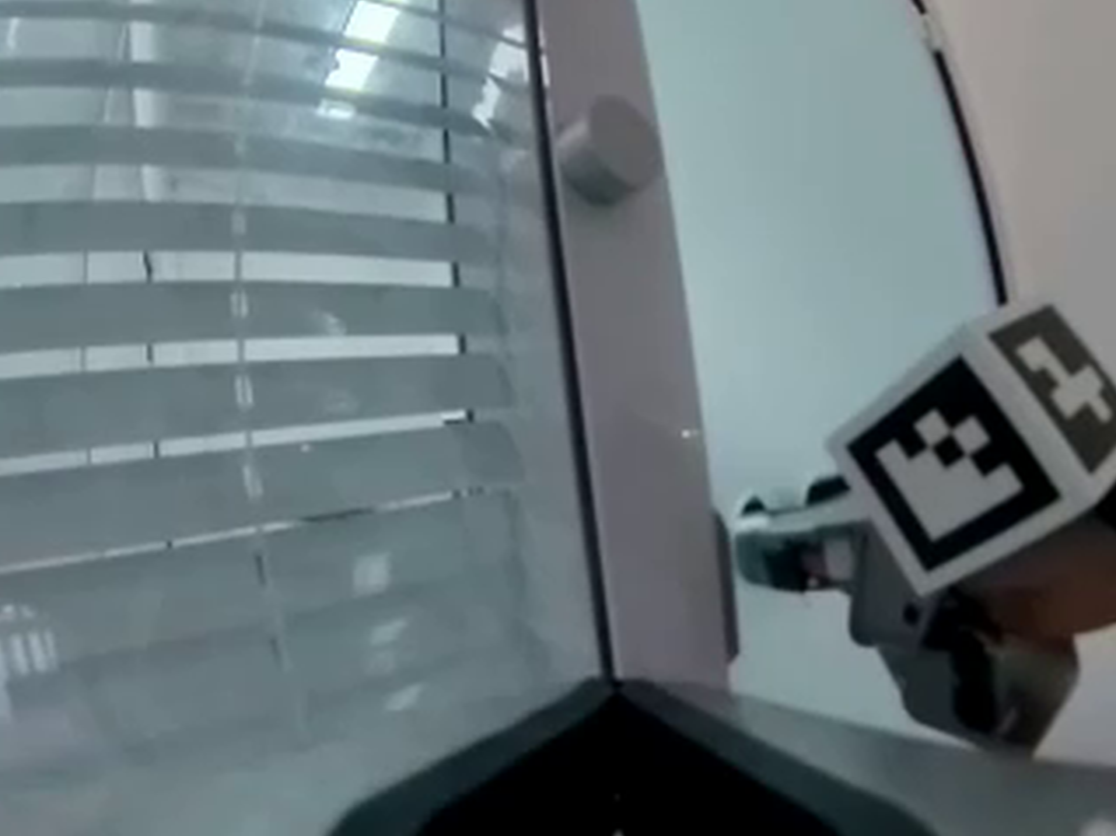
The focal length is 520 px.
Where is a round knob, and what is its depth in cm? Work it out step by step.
Location: (596, 159)
Endpoints: (577, 120), (640, 191)
Span in pixels = √((640 - 577)² + (191 - 120)²) = 95 px
True span ≈ 2.6 cm
Distance = focal length · true span / span in pixels = 520 · 2.6 / 95 = 14.2 cm
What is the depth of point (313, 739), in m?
0.096
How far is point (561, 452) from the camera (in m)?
0.142
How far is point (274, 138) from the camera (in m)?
0.105
